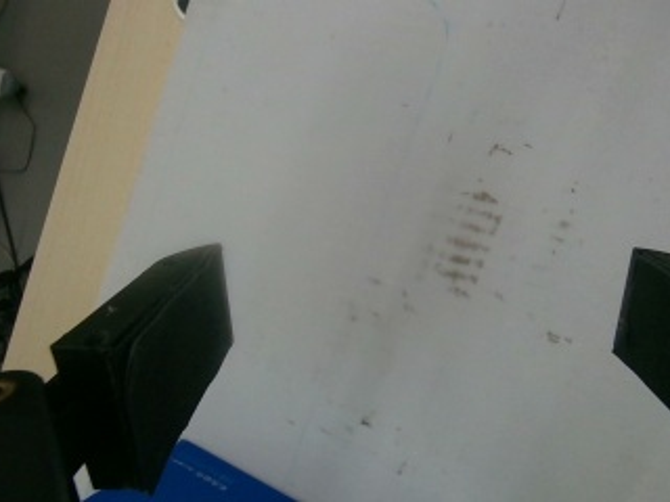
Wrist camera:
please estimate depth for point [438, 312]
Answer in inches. 12.2 in
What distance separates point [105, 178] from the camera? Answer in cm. 41.6 cm
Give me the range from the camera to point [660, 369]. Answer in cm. 8.0 cm
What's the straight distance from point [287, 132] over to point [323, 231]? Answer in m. 0.078 m
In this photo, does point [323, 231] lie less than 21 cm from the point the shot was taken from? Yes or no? No
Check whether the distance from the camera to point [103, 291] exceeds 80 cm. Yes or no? No
